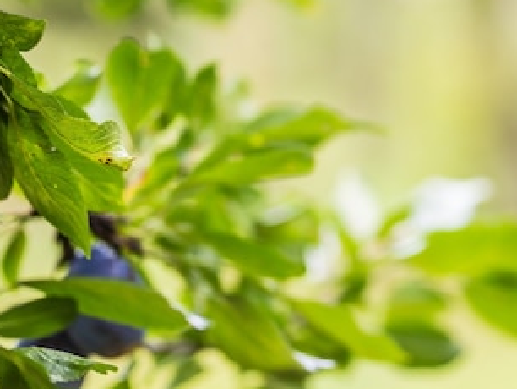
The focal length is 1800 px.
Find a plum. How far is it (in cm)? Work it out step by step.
Position in the image: (93, 325)
Endpoints: (100, 242), (105, 356)
Apparent size = sqrt((105 - 100)**2 + (356 - 242)**2) = 114 px
True size ~ 4.4 cm
Distance from the camera = focal length * true size / apparent size = 1800 * 4.4 / 114 = 69.5 cm
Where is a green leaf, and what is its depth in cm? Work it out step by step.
Position in the image: (115, 301)
Endpoints: (21, 283), (188, 323)
Apparent size = sqrt((188 - 21)**2 + (323 - 283)**2) = 172 px
True size ~ 6.1 cm
Distance from the camera = focal length * true size / apparent size = 1800 * 6.1 / 172 = 63.8 cm
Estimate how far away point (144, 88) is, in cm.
76.9
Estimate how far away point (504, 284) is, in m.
0.892
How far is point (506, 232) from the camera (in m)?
0.865
